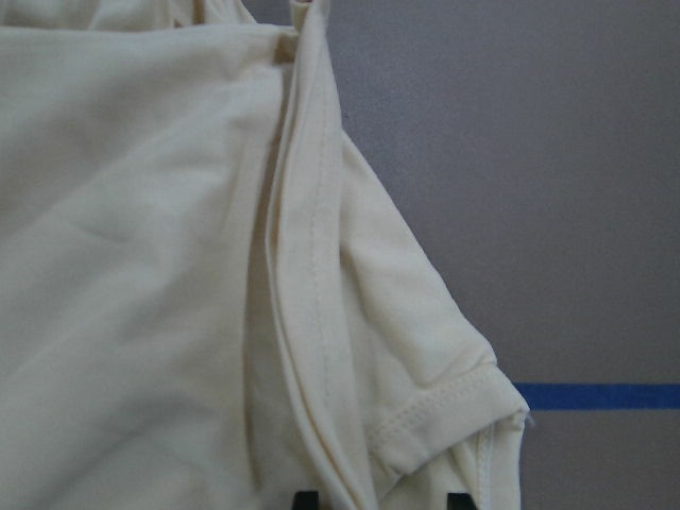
Query: How far does the camera sit from the spot at (111, 461) in centimetres? Tell me briefly.
Result: 14.0 cm or so.
Query: What's the camera depth reading for the spot at (199, 140) in centimetres? Tell me briefly.
Result: Depth: 16.5 cm.
Query: Order the spot at (640, 57) and the spot at (635, 361) by distance to the camera: which is closest? Tell me briefly.
Result: The spot at (635, 361) sits closer.
Query: Find the distance between the spot at (31, 190) and the camera. I need it in centimetres. Tell me briefly.
Result: Roughly 15.1 cm.
Query: how about the spot at (514, 224), is it farther than 8 cm from the camera
(Y/N)
Result: Y
